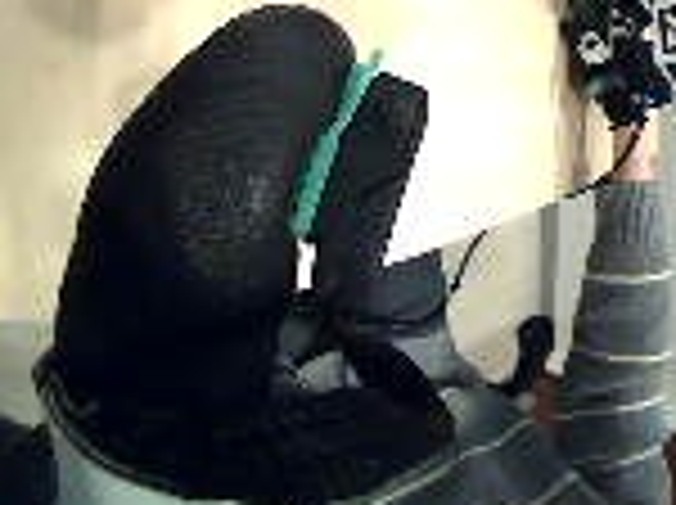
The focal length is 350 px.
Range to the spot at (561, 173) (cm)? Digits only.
37.2
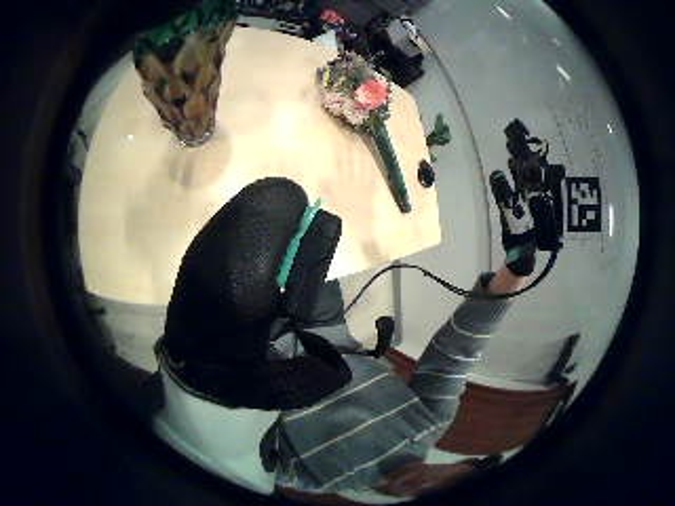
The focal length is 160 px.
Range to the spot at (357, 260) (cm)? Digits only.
39.1
